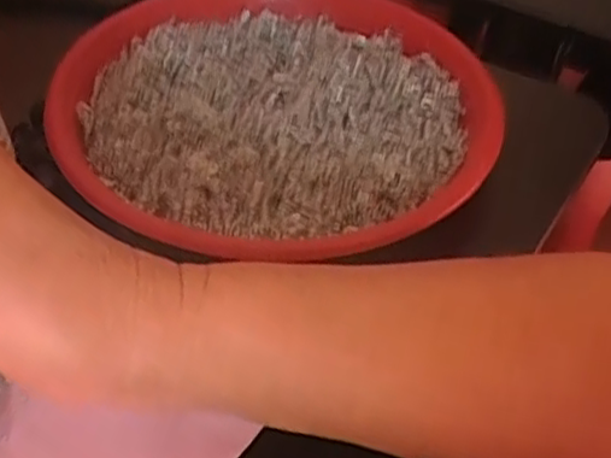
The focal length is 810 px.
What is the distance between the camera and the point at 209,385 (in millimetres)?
261

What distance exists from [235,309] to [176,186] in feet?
0.509

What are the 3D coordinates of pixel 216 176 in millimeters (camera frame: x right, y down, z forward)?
(-45, -26, 403)

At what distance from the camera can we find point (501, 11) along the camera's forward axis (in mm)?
554

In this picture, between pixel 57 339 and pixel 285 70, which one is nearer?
pixel 57 339

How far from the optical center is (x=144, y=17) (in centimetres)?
48.3

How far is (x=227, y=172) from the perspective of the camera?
0.406m

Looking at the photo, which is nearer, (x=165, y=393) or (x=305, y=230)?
(x=165, y=393)

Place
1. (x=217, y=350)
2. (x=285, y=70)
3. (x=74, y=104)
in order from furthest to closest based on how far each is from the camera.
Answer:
(x=285, y=70) → (x=74, y=104) → (x=217, y=350)

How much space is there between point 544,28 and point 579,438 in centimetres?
36.3

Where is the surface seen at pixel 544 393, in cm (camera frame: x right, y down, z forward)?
(8.2, 5.6, 28.0)

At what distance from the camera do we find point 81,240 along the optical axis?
23.6cm

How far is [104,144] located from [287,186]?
0.100 meters

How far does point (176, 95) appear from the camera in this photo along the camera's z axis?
1.455 feet

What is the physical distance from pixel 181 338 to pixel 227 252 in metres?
0.110

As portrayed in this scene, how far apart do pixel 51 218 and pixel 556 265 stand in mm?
187

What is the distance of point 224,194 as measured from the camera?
401mm

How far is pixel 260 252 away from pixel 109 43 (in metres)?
0.190

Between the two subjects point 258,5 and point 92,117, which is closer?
point 92,117

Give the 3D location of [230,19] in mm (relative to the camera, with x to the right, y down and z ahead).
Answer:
(-47, -130, 504)

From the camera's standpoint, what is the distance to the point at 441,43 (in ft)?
1.567

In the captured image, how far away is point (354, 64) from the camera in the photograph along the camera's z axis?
1.502ft

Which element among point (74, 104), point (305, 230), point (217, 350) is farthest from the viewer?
point (74, 104)
